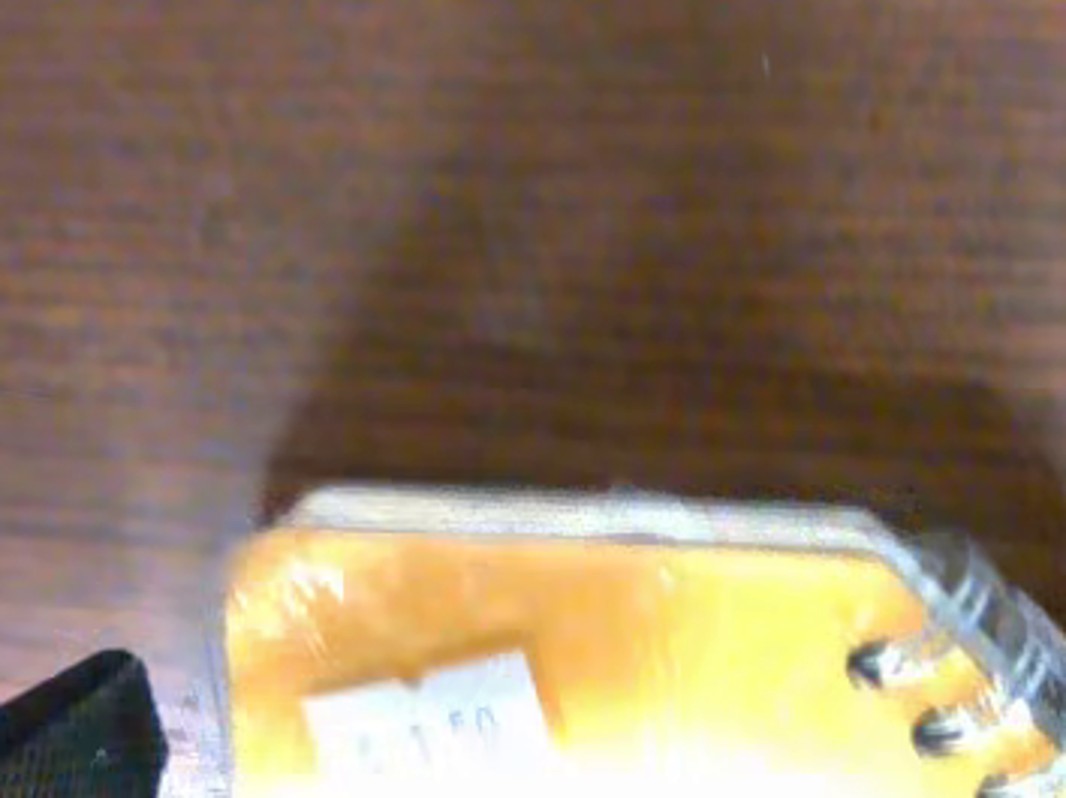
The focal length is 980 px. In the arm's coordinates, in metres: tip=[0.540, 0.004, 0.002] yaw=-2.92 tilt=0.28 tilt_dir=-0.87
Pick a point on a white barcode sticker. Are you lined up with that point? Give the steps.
White barcode sticker: at (462, 718)
Where the gripper would land: (626, 700)
Gap right in the image ≈ -0.013 m
Gap up in the image ≈ 0.003 m
Image right, in the arm's axes = (cos(yaw), sin(yaw)) = (cos(-2.92), sin(-2.92)) = (-0.976, -0.220)
Image up, in the arm's axes = (-sin(yaw), cos(yaw)) = (0.220, -0.976)
Move = gap right * image right + gap up * image up = -0.013 * (-0.976, -0.220) + 0.003 * (0.220, -0.976) = (0.013, 0.000) m
Target = tip + move = (0.540, 0.004) + (0.013, 0.000) = (0.553, 0.004) m
Length of the move = sqrt(0.013^2 + 0.000^2) = 0.013 m
Lined up (within 0.02 m)? 0.013 < 0.02, so yes
